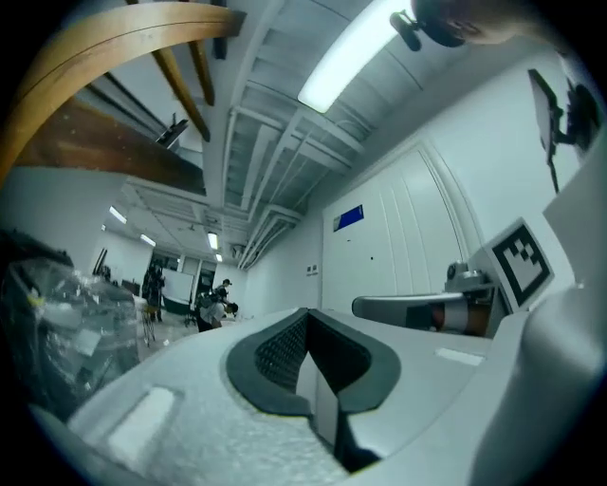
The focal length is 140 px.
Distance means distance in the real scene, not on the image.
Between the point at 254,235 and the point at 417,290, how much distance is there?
7.844ft

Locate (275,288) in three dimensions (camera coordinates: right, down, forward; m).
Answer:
(-0.477, 0.756, 2.152)

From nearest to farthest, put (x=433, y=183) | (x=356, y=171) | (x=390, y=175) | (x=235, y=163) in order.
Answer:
1. (x=433, y=183)
2. (x=390, y=175)
3. (x=356, y=171)
4. (x=235, y=163)

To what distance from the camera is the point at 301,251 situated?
64.92 inches

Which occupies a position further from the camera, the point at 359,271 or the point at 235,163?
the point at 235,163

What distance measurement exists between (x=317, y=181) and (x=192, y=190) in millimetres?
1640

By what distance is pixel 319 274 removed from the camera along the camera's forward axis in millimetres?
1223

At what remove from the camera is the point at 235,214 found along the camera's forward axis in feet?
6.532

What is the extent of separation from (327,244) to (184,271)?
16.222 ft

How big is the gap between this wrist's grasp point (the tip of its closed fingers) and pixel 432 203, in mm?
740

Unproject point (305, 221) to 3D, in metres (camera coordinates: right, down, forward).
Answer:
(-0.001, -0.225, 1.740)

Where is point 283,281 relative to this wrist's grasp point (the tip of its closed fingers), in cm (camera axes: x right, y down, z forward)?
(-32.6, 52.4, 181.9)

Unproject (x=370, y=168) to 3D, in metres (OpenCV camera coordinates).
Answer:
(0.461, -0.513, 0.914)

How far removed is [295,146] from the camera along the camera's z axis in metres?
0.991

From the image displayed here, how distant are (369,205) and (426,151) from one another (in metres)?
0.460

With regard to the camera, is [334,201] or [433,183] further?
[334,201]

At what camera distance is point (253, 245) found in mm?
3076

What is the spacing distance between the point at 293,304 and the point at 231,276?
3.617m

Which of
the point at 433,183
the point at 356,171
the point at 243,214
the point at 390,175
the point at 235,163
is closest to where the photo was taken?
the point at 433,183

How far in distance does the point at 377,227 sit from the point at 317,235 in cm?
71.4

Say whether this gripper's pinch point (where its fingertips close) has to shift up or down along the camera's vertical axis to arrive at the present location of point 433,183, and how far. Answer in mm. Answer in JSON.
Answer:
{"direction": "up", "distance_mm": 323}

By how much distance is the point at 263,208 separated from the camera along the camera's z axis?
2233 millimetres

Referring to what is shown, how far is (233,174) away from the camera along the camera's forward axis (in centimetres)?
159.2

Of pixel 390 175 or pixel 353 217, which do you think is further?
pixel 353 217

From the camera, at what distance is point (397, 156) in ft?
2.377

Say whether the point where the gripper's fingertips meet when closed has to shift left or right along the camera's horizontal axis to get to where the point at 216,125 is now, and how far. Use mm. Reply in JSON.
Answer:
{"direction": "left", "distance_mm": 686}

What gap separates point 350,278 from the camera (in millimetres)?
843
